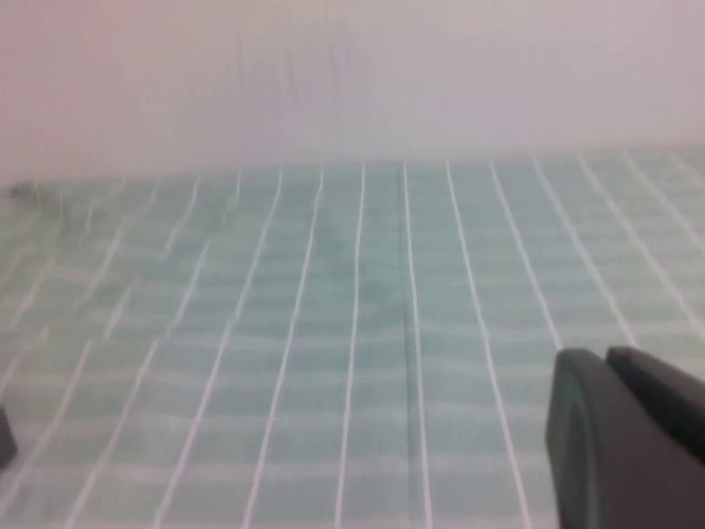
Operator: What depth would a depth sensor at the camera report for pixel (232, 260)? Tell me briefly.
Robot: Around 59.7 cm.
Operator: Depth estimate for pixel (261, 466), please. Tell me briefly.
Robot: Around 37.7 cm.
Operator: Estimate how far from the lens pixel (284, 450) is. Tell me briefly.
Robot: Maybe 38.6 cm.
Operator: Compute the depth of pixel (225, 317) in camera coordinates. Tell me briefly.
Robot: Its depth is about 51.5 cm.
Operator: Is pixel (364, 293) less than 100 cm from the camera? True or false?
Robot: true
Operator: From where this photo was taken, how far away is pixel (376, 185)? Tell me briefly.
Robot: I'd estimate 72.5 cm.
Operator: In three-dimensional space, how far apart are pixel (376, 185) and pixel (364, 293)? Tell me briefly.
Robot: Roughly 22.7 cm.
